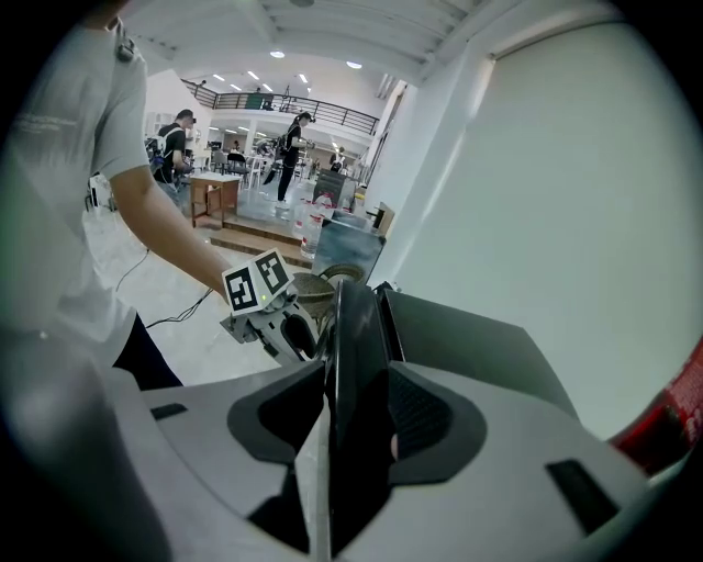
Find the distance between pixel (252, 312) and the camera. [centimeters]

about 19 centimeters

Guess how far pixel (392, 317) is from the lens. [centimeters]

about 15 centimeters

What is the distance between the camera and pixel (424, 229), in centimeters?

about 117 centimeters

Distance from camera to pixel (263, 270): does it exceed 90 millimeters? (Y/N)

Y

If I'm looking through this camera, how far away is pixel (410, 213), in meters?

about 1.16 meters

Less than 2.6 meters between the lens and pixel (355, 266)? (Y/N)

Y

